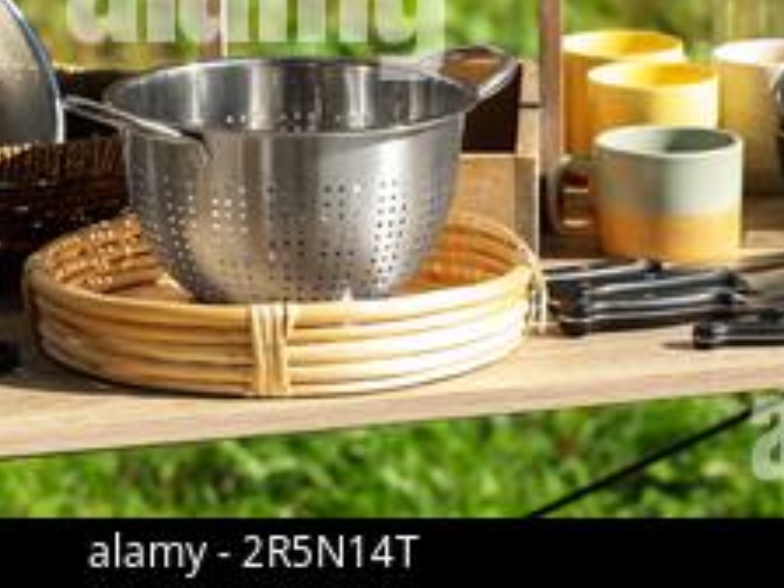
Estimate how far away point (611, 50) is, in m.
3.997
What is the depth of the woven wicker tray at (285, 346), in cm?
315.1
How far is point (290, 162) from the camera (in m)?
3.168
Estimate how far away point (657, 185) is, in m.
3.574
